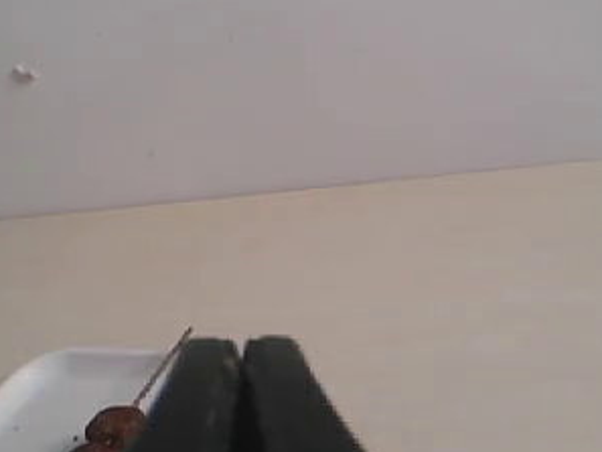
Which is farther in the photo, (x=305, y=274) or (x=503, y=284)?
(x=305, y=274)

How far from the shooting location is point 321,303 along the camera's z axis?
1.955 ft

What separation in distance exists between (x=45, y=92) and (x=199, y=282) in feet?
0.72

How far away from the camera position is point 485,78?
666 millimetres

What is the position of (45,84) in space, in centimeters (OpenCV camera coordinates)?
(-19.6, -10.9, 75.2)

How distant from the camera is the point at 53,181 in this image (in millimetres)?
798

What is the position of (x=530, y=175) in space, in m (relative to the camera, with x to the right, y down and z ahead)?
(0.153, -0.035, 0.684)

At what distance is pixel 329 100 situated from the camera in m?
0.70

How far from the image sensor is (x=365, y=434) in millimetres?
484

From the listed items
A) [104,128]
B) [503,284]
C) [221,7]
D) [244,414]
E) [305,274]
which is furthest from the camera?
[104,128]

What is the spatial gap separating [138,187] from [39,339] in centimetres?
18.1

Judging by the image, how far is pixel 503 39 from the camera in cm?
64.9

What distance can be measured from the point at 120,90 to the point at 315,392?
26.00 inches

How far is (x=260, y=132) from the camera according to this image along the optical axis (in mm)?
728

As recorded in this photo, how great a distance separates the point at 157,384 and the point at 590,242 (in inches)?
10.22

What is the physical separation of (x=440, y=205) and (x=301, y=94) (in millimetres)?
126

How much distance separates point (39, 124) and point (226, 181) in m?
0.16

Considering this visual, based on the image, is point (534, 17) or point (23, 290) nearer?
point (534, 17)

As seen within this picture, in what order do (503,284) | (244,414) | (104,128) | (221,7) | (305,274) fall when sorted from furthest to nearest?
(104,128)
(221,7)
(305,274)
(503,284)
(244,414)

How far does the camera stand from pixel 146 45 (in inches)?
28.08

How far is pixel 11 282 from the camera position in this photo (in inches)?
28.13

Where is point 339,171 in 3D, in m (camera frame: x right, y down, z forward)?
(0.028, -0.040, 0.729)

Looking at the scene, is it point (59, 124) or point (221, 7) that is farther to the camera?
point (59, 124)
